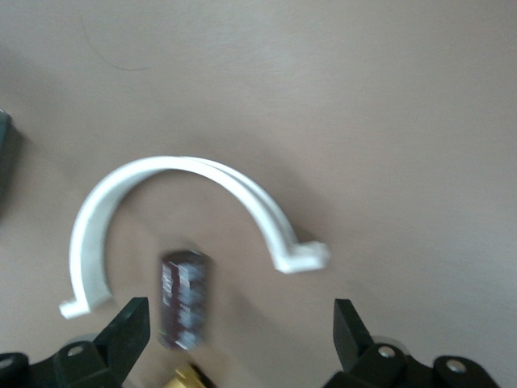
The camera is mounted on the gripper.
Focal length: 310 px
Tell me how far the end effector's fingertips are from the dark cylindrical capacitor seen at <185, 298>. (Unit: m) 0.059 m
